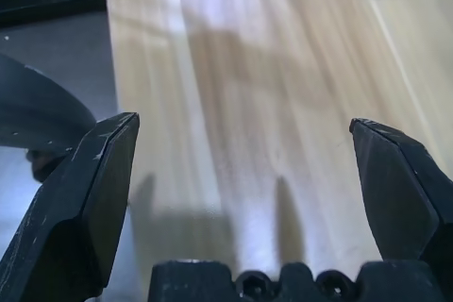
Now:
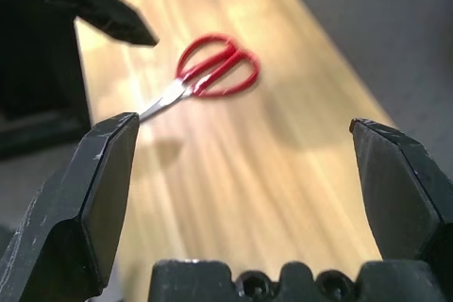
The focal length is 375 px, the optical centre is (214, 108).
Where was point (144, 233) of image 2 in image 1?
[153, 69]
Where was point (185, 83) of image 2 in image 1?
out of view
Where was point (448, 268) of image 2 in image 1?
on the gripper
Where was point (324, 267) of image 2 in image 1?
hidden
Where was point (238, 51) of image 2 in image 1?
out of view
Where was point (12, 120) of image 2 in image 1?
out of view
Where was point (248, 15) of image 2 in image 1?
out of view
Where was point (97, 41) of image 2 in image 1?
out of view
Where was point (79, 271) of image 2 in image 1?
on the gripper
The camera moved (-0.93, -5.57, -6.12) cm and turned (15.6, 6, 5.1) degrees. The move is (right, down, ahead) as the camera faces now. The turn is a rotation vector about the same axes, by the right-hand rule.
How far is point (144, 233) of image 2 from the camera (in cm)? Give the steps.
In image 1: (153, 69)
Lens distortion: small
With the camera's turn undone = (153, 69) rotated by (-15.6, -6, -5.1) degrees = (112, 180)
Disparity in y = 180 − 233 = -53 px
Pixels from centre = 180 − 108 = 72 px
Depth = (focal length × move down − pixels from centre × move ahead) ÷ disparity = (375 × (-5.57) − 72 × (-6.12)) ÷ (-53) = (-2088.75 − (-440.64)) ÷ (-53) = -1648.11 ÷ (-53) = 31.1 cm
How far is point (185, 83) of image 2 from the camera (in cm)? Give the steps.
In image 1: out of view, so can't triangulate
Estimated depth ≈ 40.1 cm
